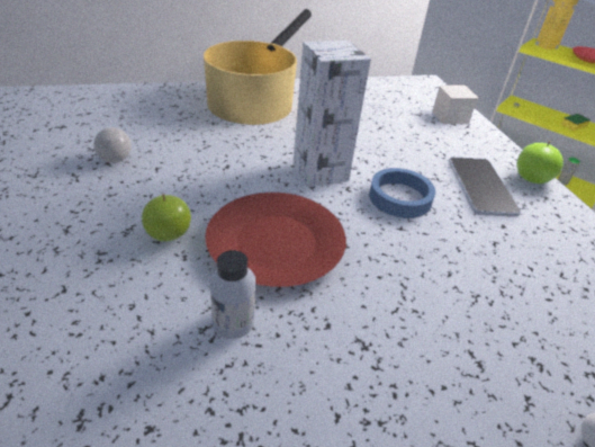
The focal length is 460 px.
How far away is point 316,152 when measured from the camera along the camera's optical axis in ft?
2.184

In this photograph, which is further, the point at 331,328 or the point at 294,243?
the point at 294,243

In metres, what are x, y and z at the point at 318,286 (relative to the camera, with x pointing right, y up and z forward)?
(0.025, -0.075, 0.552)

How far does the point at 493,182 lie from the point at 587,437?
416 millimetres

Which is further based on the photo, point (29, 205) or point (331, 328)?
point (29, 205)

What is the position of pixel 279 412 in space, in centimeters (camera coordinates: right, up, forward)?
(-1.7, -17.4, 43.0)

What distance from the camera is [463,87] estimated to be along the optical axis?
0.908 meters

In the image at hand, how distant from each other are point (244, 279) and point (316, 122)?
10.96 inches

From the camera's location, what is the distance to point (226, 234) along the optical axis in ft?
1.949

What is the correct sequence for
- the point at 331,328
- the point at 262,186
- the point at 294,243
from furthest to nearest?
the point at 262,186 > the point at 294,243 > the point at 331,328

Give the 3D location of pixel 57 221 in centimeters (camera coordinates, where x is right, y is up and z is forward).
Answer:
(-31.1, 0.3, 60.4)

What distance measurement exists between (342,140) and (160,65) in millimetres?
591

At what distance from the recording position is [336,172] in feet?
2.306

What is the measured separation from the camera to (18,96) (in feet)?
2.799

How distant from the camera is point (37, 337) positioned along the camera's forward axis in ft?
1.545

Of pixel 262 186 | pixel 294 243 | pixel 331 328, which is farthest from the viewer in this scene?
pixel 262 186

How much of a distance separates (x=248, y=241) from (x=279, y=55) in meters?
0.467

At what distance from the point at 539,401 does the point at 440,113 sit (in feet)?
1.967

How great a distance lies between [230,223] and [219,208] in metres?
0.028

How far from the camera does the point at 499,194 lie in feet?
2.349

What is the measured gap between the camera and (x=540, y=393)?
0.465 metres

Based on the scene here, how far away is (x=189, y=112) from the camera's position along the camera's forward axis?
0.858 metres
